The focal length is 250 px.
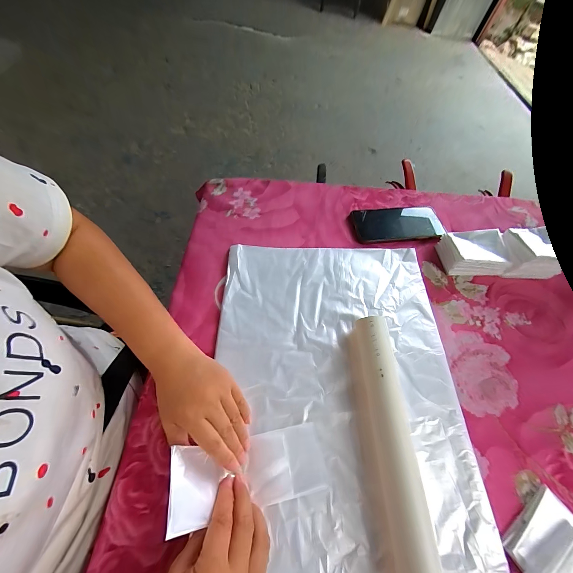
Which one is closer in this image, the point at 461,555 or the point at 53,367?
the point at 53,367

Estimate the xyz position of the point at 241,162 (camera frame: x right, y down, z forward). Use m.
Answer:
(-0.254, -0.702, 1.411)

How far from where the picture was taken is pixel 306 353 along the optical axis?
0.332 m

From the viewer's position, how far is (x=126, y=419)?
0.311 metres

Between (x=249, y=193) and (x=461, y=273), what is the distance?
0.396 metres

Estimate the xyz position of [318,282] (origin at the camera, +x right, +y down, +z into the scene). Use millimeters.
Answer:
(49, -7, 387)

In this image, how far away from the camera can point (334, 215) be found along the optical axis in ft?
1.523

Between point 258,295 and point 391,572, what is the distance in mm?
321

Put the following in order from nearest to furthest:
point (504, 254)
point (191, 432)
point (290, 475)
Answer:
point (191, 432), point (290, 475), point (504, 254)

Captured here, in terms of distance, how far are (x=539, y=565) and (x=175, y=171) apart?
1549mm

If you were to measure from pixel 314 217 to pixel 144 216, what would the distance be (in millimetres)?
1043

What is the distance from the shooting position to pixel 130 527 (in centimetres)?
24.6

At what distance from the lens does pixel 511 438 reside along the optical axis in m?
0.298

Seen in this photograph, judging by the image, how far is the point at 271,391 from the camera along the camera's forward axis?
1.014ft

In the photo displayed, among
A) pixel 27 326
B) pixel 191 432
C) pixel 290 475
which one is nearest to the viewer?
pixel 27 326

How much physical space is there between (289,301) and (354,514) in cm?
24.8

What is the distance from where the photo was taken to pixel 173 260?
1054mm

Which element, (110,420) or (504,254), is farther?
(504,254)

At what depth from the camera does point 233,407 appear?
26.3cm

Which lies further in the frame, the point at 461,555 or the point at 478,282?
the point at 478,282

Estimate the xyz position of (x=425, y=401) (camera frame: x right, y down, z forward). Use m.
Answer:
(0.171, 0.141, 0.307)

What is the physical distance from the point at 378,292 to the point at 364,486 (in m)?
0.238

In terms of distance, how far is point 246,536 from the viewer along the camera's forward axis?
21.5 centimetres
